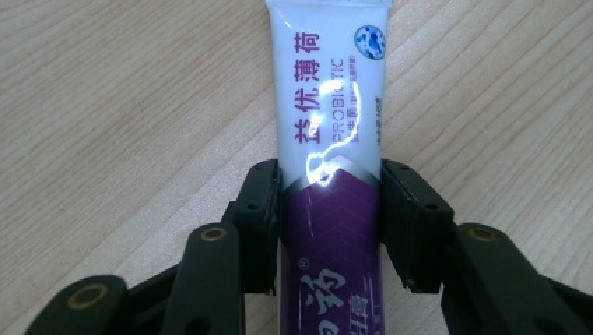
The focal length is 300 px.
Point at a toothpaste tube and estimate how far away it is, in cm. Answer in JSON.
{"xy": [327, 31], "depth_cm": 9.0}
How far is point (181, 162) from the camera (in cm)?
11.4
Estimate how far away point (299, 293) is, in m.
0.08
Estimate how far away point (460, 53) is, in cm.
11.5
